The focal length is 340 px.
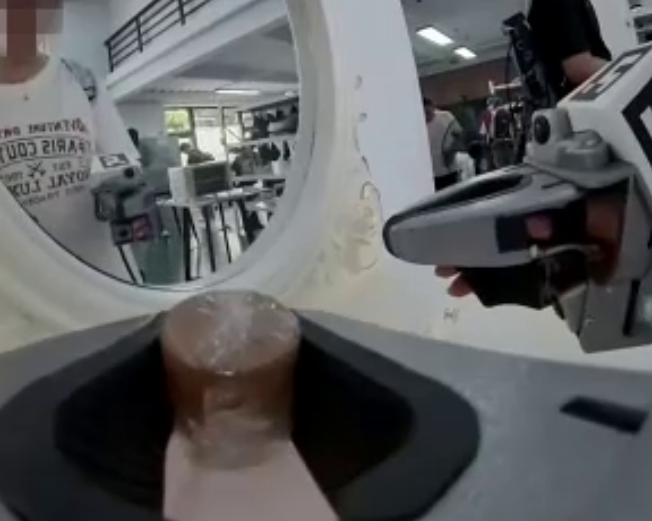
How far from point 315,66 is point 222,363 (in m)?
0.487

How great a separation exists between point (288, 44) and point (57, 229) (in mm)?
423

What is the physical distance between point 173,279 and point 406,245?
221mm

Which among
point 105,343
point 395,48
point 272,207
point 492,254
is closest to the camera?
point 105,343

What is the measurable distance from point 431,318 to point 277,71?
1.358 feet

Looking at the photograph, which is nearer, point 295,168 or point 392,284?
point 295,168

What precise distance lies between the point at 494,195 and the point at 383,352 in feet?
0.495

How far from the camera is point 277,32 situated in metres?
0.424

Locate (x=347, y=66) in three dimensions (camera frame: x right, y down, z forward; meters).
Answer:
(0.048, -0.293, 0.486)

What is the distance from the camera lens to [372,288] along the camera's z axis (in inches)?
23.63

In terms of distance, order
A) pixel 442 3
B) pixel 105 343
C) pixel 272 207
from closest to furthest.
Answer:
pixel 105 343, pixel 272 207, pixel 442 3

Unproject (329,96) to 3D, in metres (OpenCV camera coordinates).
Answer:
(0.014, -0.230, 0.458)

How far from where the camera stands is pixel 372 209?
0.576 meters

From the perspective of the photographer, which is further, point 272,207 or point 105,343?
point 272,207

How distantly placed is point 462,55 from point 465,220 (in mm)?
6035

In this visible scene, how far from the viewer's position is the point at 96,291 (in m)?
0.216

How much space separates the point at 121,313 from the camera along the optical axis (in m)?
0.235

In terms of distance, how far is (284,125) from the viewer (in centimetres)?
45.3

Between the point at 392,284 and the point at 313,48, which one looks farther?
the point at 392,284

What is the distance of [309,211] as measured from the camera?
17.47 inches

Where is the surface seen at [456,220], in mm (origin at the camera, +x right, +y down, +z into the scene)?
(70, -19, 191)

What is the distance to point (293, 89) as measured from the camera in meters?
0.466

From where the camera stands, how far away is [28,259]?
171mm
